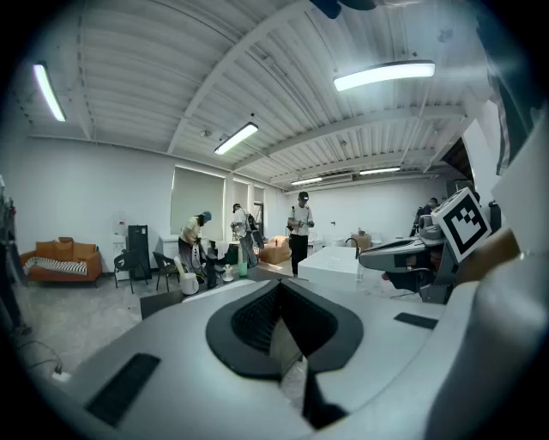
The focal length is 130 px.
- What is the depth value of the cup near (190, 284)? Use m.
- 0.5 m
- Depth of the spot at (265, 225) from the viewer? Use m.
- 5.1 m
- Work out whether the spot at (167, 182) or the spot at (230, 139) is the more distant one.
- the spot at (167, 182)
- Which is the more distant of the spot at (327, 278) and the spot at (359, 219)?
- the spot at (359, 219)
